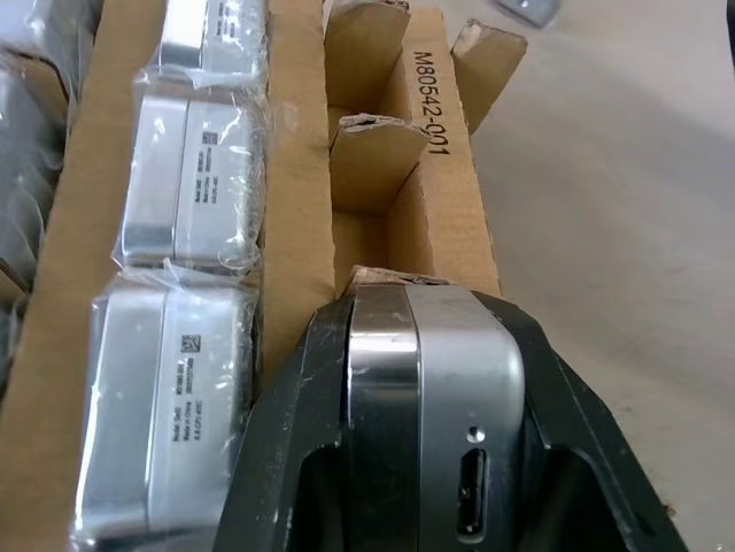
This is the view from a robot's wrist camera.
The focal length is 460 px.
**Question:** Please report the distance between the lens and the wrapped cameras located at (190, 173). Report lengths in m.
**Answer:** 0.089 m

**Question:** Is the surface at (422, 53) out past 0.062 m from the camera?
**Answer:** yes

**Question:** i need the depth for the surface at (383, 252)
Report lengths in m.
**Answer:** 0.134 m

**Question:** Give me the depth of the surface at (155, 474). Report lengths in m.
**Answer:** 0.067 m

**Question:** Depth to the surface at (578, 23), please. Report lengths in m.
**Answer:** 0.247 m

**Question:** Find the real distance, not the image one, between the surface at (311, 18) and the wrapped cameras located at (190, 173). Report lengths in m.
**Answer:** 0.073 m

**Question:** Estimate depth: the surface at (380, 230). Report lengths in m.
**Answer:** 0.137 m

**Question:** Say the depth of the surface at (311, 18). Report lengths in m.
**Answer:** 0.132 m

